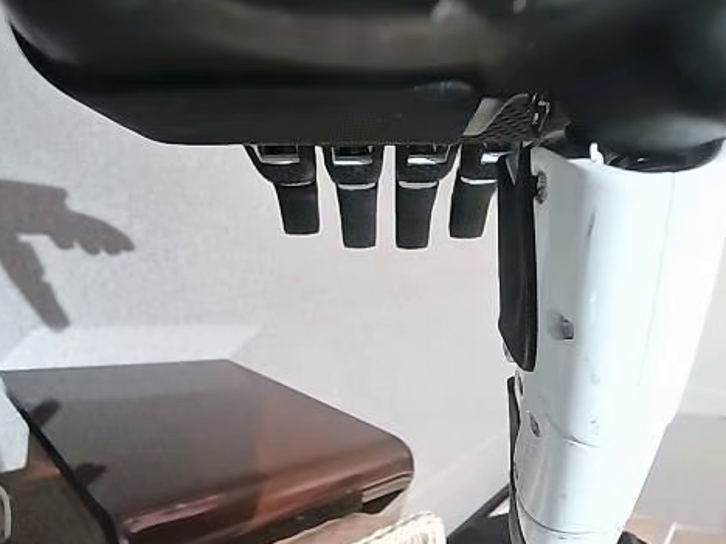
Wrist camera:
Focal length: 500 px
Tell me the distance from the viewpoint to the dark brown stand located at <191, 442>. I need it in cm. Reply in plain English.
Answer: Depth: 41.9 centimetres.
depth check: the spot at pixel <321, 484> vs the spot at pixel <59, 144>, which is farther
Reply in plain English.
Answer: The spot at pixel <59, 144>, by depth.
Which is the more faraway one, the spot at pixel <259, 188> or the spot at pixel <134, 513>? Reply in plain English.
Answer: The spot at pixel <259, 188> is further away.
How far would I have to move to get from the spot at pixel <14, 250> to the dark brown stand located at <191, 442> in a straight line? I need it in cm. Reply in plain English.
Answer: Roughly 29.3 centimetres in a straight line.
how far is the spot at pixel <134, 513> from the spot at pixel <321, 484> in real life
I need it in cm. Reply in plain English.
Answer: I get 14.7 centimetres.
